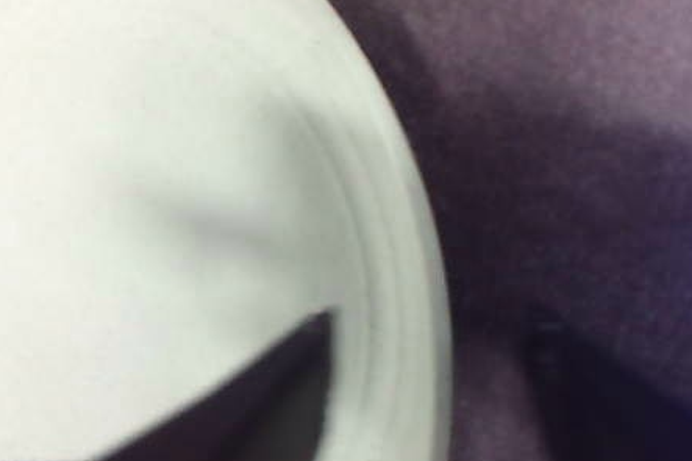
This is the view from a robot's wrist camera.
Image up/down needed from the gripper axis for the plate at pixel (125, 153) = up
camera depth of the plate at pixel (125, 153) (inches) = 6.8
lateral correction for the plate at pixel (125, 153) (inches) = 2.9 left
